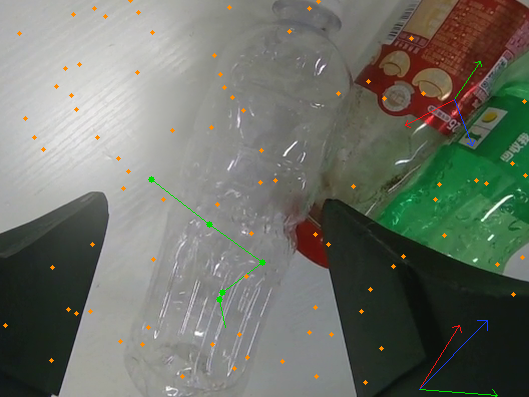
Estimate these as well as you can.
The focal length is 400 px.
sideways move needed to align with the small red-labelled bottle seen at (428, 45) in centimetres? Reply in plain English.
Measured sideways from the fingers, the position of the small red-labelled bottle seen at (428, 45) is 8.8 centimeters right.
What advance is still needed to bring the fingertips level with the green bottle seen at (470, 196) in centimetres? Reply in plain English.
In the gripper's forward direction, the gap from the tips to the green bottle seen at (470, 196) measures 1.9 centimeters.
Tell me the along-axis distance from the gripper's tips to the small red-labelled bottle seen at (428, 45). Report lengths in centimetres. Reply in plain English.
For the fingertips to be even with the small red-labelled bottle seen at (428, 45), the arm must advance 5.8 centimeters.
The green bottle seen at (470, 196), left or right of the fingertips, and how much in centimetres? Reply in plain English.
Relative to the jaws, the side-to-side position of the green bottle seen at (470, 196) is 11.6 centimeters right.
